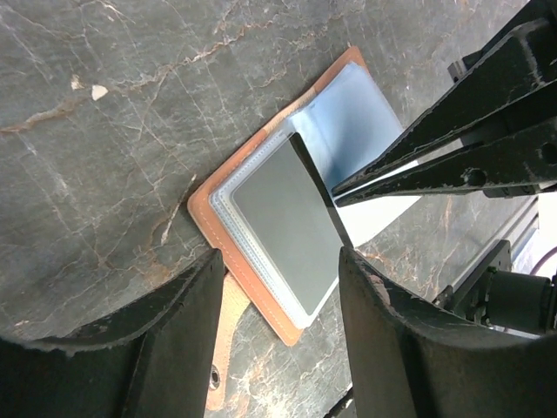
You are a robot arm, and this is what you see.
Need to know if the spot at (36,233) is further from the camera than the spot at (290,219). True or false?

false

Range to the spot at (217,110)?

about 17.2 cm

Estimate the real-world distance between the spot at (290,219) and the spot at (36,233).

about 10.9 cm

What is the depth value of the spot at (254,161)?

about 17.7 cm

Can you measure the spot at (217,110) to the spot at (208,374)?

about 11.1 cm

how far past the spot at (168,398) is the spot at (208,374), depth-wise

about 4.0 cm

